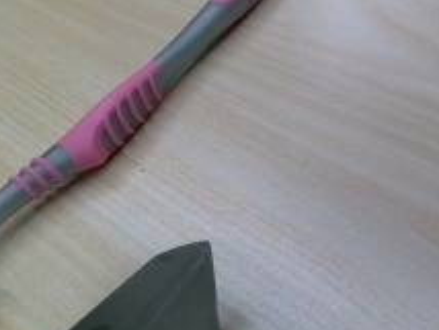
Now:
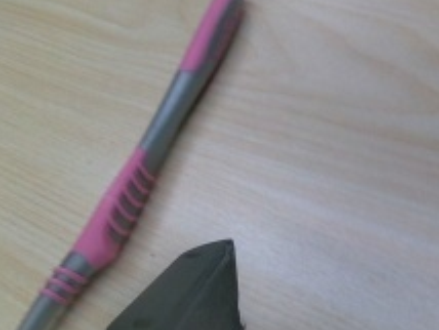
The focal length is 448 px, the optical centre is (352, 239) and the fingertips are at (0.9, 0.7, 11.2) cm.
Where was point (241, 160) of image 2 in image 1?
[255, 98]
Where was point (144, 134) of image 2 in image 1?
[161, 51]
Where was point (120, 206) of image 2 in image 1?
[119, 111]
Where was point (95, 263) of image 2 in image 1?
[79, 164]
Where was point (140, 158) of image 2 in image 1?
[151, 71]
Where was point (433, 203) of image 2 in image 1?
out of view
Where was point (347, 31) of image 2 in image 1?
[385, 3]
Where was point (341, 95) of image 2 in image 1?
[369, 56]
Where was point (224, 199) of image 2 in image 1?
[231, 130]
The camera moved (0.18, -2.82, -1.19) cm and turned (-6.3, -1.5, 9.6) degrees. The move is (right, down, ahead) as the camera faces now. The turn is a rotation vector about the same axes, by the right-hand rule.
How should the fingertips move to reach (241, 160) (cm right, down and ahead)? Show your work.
In image 1: (255, 98)
Lens distortion: small
Corrected for the turn = (255, 98) rotated by (6.3, 1.5, -9.6) degrees = (237, 61)
Parallax in y = 61 - 160 = -99 px
Pixels from centre = 61 - 239 = -178 px
Depth = (focal length × move down - pixels from centre × move ahead) / parallax = (448 × (-2.82) - (-178) × (-1.19)) / (-99) = (-1263.36 - 211.82) / (-99) = -1475.18 / (-99) = 14.9 cm
Right of the camera = (x - centre x) × depth / focal length = (241 - 352) × 14.9 / 448 = -3.7 cm
Down from the camera = (y - centre y) × depth / focal length = (160 - 239) × 14.9 / 448 = -2.6 cm
Offset = (right, down, depth) - fingertips = (-3.7, -2.6, 14.9) - (0.9, 0.7, 11.2) = (-4.6, -3.3, 3.7) cm
Is that point where the fingertips would close? no
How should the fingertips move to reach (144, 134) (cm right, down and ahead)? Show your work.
In image 1: (161, 51)
Lens distortion: small
Corrected for the turn = (161, 51) rotated by (6.3, 1.5, -9.6) degrees = (132, 29)
Parallax in y = 29 - 134 = -105 px
Pixels from centre = 29 - 239 = -210 px
Depth = (focal length × move down - pixels from centre × move ahead) / parallax = (448 × (-2.82) - (-210) × (-1.19)) / (-105) = (-1263.36 - 249.9) / (-105) = -1513.26 / (-105) = 14.4 cm
Right of the camera = (x - centre x) × depth / focal length = (144 - 352) × 14.4 / 448 = -6.7 cm
Down from the camera = (y - centre y) × depth / focal length = (134 - 239) × 14.4 / 448 = -3.4 cm
Offset = (right, down, depth) - fingertips = (-6.7, -3.4, 14.4) - (0.9, 0.7, 11.2) = (-7.6, -4.1, 3.2) cm
Is that point where the fingertips would close? no
